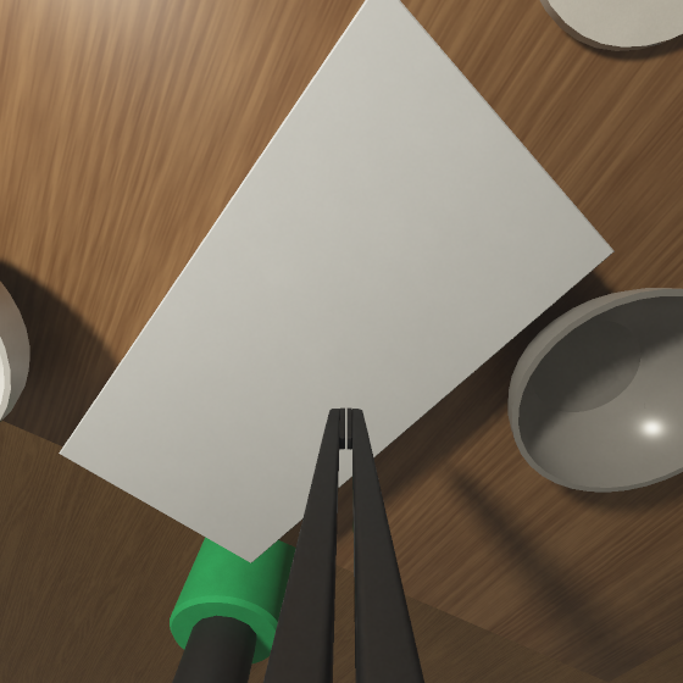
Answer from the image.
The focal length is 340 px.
From where this photo was taken, how far away is the box at (337, 289), in centimeters? Round it.
15
Determine whether the bowl at (604, 393) or point (431, 527) is closer to the camera.
bowl at (604, 393)
Of the two, point (51, 103) and point (461, 110), which is closest to the camera?
point (461, 110)
Guess how far point (323, 28) is from the lens. Answer in centimeters. Round it.
14
From this vantage point, how far off is point (668, 145), in centimeters? Round it.
15
